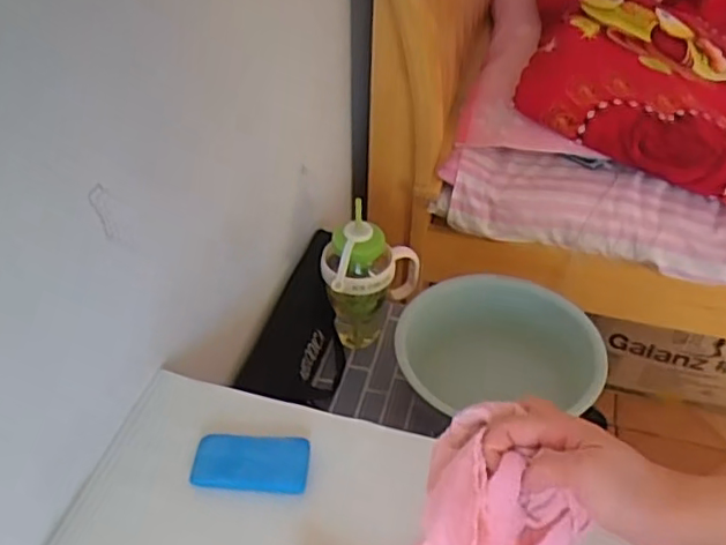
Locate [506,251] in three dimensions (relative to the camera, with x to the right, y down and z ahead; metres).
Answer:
(0.262, -0.039, 1.292)

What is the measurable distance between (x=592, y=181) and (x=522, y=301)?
1.289 feet

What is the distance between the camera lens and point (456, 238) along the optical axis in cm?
129.5

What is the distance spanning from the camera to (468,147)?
1.263 metres

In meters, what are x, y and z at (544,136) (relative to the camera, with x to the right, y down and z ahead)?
(0.334, -0.250, 1.299)

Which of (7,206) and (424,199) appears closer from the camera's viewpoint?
(7,206)

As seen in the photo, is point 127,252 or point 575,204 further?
point 575,204

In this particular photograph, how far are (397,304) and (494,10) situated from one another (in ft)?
2.866

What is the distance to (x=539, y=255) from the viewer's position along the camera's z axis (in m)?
1.284

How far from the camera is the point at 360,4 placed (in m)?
1.035

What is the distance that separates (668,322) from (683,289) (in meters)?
0.091

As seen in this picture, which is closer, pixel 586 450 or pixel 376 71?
pixel 586 450

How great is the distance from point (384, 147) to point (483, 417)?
764 mm

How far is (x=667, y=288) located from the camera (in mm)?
1261

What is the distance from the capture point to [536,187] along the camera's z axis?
4.106ft

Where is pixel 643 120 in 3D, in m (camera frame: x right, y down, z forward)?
(0.496, -0.268, 1.245)

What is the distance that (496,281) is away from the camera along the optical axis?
102.6cm

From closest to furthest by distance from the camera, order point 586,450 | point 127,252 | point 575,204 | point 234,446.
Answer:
1. point 586,450
2. point 234,446
3. point 127,252
4. point 575,204

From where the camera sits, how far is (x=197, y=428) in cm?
66.0

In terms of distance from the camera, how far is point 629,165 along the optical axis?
1.265 m

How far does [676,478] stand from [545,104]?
92.1 cm

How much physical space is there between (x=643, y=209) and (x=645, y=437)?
0.540m

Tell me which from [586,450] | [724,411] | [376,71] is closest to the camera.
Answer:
[586,450]
